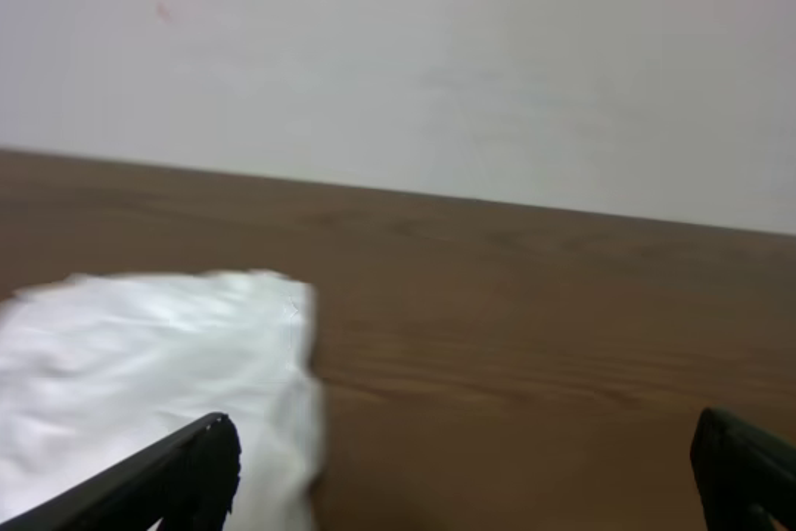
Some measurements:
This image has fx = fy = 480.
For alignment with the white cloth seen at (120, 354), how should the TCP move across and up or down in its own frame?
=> To line the gripper up with the white cloth seen at (120, 354) in its own frame, it should move 184 millimetres left and 87 millimetres down.
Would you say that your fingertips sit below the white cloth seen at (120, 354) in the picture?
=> Yes.
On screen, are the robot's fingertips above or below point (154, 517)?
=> The robot's fingertips appear above point (154, 517) in the camera image.
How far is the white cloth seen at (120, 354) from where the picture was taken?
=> Roughly 261 millimetres from the viewpoint.
